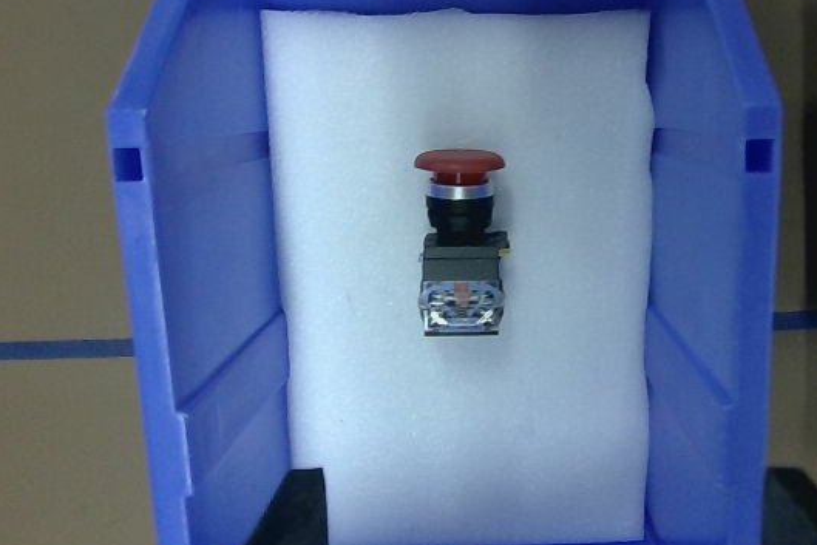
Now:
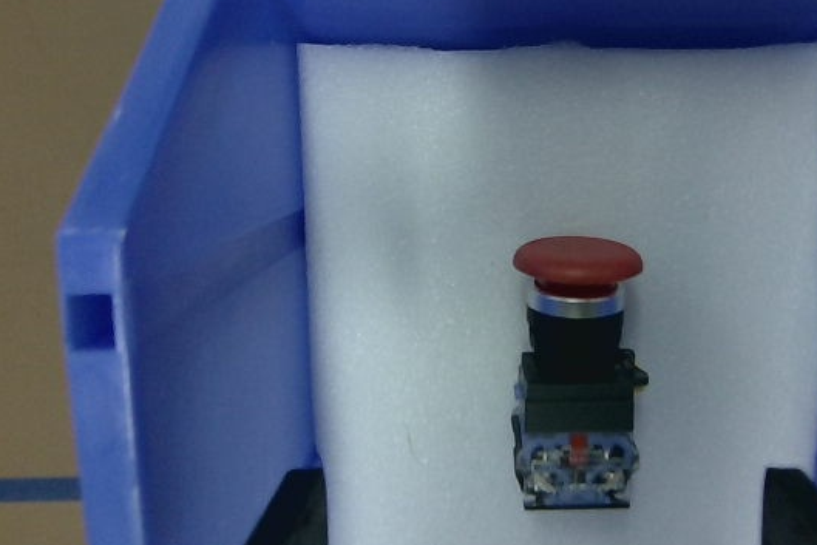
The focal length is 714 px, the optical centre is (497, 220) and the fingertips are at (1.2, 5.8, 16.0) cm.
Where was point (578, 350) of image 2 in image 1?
[459, 222]
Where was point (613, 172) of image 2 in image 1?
[491, 103]
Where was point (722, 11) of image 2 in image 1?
out of view
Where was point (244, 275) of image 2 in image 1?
[223, 162]
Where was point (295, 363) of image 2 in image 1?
[263, 238]
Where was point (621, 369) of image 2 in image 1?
[489, 236]
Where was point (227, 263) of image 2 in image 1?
[211, 150]
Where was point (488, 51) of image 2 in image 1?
[397, 15]
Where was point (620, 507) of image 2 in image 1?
[491, 334]
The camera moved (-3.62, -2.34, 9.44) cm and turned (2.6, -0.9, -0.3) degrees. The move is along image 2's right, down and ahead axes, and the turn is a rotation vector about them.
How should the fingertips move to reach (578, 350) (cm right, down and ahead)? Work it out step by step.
In image 1: (459, 222)
Lens distortion: small
With the camera's turn undone = (459, 222) rotated by (-2.6, 0.9, 0.3) degrees = (470, 254)
Shift in x = 470 - 578 = -108 px
Pixels from centre = 470 - 497 = -27 px
Depth = (focal length * move right - pixels from centre * move ahead) / shift = (714 * (-3.62) - (-27) * 9.44) / (-108) = (-2584.68 - (-254.88)) / (-108) = -2329.8 / (-108) = 21.6 cm
Right of the camera = (x - centre x) * depth / focal length = (578 - 497) * 21.6 / 714 = 2.5 cm
Down from the camera = (y - centre y) * depth / focal length = (350 - 220) * 21.6 / 714 = 3.9 cm
From the fingertips = (right, down, depth) - fingertips = (2.5, 3.9, 21.6) - (1.2, 5.8, 16.0) = (1.3, -1.9, 5.6) cm
Would closing now pinch that exact spot? no
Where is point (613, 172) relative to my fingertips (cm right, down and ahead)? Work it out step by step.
In image 1: (491, 103)
Lens distortion: small
With the camera's turn undone = (491, 103) rotated by (-2.6, 0.9, 0.3) degrees = (503, 136)
Shift in x = 503 - 613 = -110 px
Pixels from centre = 503 - 497 = 6 px
Depth = (focal length * move right - pixels from centre * move ahead) / shift = (714 * (-3.62) - 6 * 9.44) / (-110) = (-2584.68 - 56.64) / (-110) = -2641.32 / (-110) = 24.0 cm
Right of the camera = (x - centre x) * depth / focal length = (613 - 497) * 24.0 / 714 = 3.9 cm
Down from the camera = (y - centre y) * depth / focal length = (172 - 220) * 24.0 / 714 = -1.6 cm
From the fingertips = (right, down, depth) - fingertips = (3.9, -1.6, 24.0) - (1.2, 5.8, 16.0) = (2.7, -7.4, 8.0) cm
Would closing now pinch that exact spot? no
